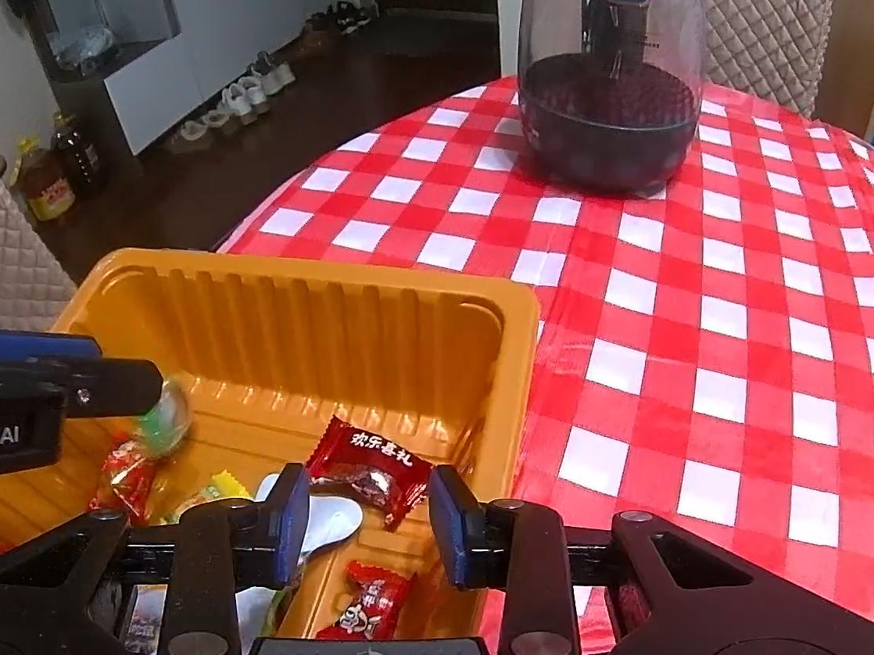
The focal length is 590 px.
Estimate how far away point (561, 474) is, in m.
0.239
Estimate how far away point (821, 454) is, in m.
0.217
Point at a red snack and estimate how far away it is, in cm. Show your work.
Pixel: (354, 462)
Edge pixels: (356, 497), (386, 439)
Apparent size = √((386 - 356)² + (497 - 439)²) = 65 px
Real size ≈ 2.8 cm
Depth = focal length × real size / apparent size = 590 × 2.8 / 65 = 25.4 cm
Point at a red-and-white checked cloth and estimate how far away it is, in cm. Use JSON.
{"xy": [762, 359], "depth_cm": 25.9}
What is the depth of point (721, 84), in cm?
83.9
